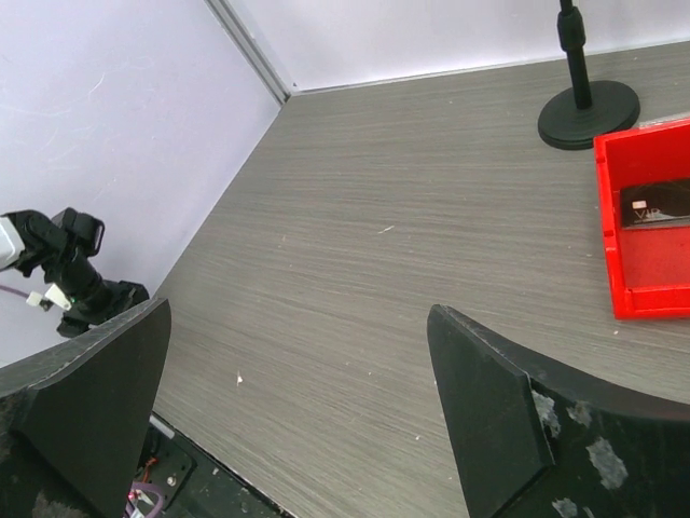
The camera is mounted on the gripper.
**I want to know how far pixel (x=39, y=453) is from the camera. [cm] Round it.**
Looks like 7 cm.

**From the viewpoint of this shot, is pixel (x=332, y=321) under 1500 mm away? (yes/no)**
Yes

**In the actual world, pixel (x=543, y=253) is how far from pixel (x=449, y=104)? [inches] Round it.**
About 13 in apart.

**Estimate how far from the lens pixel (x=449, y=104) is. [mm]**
Somewhere near 767 mm.

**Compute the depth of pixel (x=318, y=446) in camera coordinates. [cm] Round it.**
Close to 52 cm.

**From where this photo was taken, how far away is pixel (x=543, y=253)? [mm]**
536 mm from the camera.

